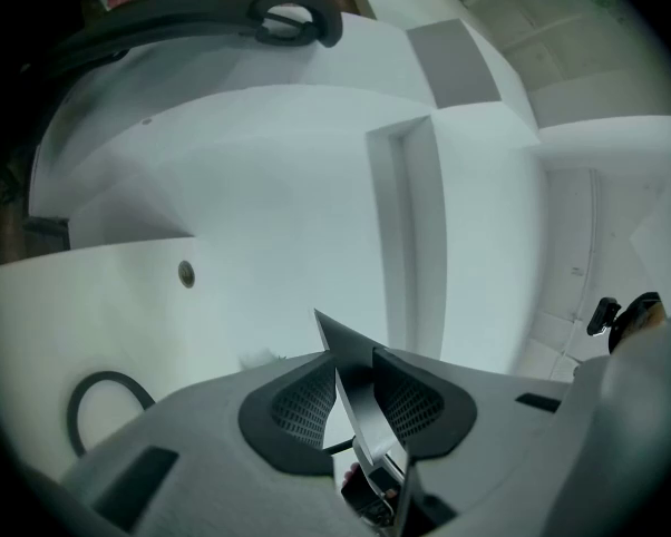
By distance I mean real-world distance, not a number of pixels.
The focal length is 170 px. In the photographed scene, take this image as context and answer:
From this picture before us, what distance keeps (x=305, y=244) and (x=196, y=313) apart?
1.319 feet

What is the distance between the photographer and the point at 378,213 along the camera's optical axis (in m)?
0.53

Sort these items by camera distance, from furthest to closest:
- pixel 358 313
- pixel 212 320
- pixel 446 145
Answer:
pixel 358 313 > pixel 212 320 > pixel 446 145

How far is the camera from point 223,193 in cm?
39.3

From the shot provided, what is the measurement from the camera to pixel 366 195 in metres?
0.51

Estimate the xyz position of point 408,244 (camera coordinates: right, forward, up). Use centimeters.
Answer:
(27.0, 58.7, 8.9)

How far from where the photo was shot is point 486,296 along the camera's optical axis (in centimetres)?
56.1

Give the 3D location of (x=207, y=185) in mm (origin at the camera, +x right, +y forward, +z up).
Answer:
(-351, 375, 225)

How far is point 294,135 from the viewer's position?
0.41m

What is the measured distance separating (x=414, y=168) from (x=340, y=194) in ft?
0.86

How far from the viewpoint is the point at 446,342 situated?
54.0 centimetres

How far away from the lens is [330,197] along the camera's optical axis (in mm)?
479

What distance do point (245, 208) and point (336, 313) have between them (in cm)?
43.8

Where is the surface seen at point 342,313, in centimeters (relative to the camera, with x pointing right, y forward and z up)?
(2.5, 59.1, -16.2)

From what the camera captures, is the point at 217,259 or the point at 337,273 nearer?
the point at 217,259

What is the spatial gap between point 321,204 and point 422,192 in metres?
0.32

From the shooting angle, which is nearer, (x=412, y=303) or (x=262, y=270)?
(x=262, y=270)

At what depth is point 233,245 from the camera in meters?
0.43

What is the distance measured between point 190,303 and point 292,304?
32.1 centimetres

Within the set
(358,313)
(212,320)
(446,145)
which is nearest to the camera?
(446,145)

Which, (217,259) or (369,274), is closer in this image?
(217,259)

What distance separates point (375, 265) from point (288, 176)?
398 mm

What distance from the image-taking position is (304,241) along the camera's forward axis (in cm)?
49.0
